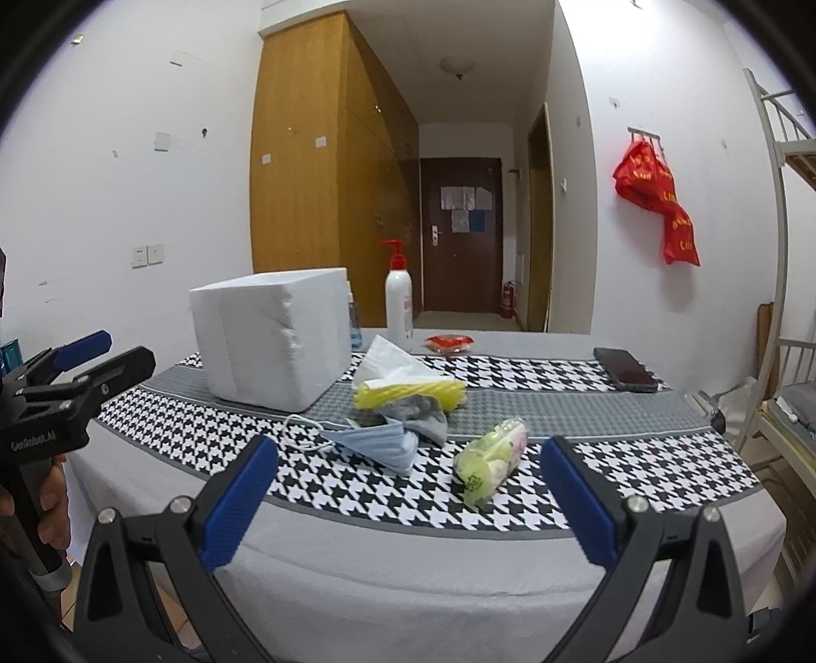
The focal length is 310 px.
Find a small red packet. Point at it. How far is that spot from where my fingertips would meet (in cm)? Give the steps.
Where the fingertips would meet: at (411, 433), depth ≈ 12.9 cm
Small red packet: at (446, 343), depth ≈ 54.2 cm
Ahead = object depth - fingertip depth = 54.2 - 12.9 = 41.3 cm
Right of the fingertips ≈ 6.5 cm
Down from the fingertips ≈ -4.3 cm
Total distance = √(ahead² + right² + down²) = √(41.3² + 6.5² + (-4.3)²) = 42.0 cm
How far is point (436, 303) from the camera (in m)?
4.071
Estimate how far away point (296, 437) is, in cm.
32.0
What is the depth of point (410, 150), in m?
2.983
